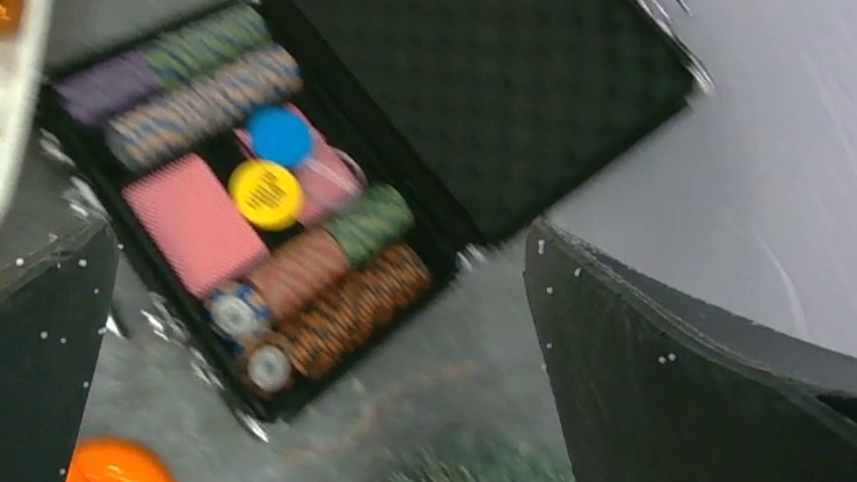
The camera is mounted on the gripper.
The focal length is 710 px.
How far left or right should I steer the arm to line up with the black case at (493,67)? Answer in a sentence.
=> I'd say 123 mm right.
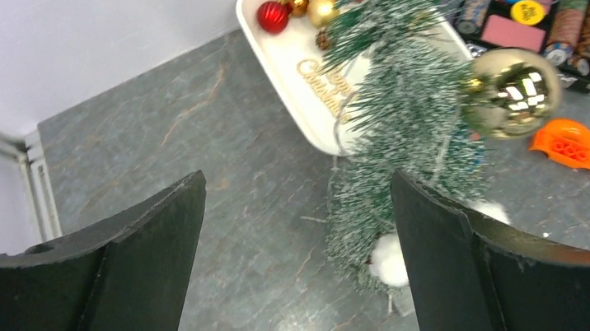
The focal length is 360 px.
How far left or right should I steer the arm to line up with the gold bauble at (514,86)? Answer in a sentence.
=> I'd say 122 mm right.
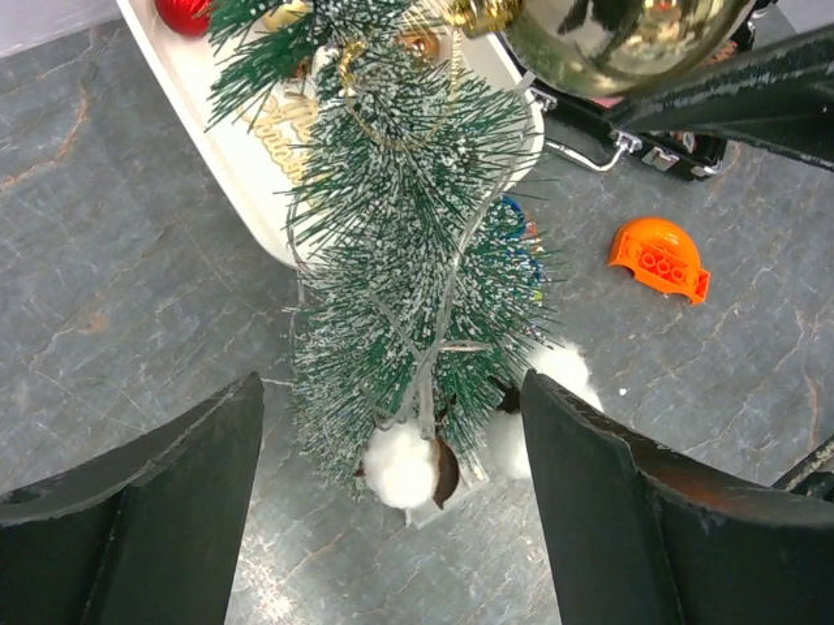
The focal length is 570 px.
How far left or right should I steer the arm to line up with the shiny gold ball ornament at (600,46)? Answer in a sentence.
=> I'd say 43 mm right.
